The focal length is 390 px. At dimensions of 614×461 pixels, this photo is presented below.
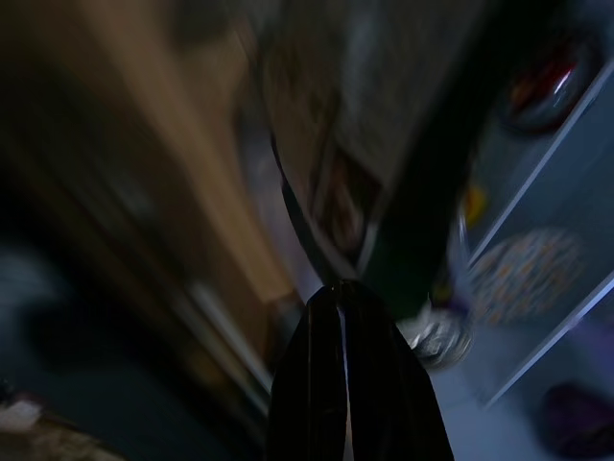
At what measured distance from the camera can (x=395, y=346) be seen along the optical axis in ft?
0.269

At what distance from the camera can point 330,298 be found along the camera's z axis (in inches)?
3.94
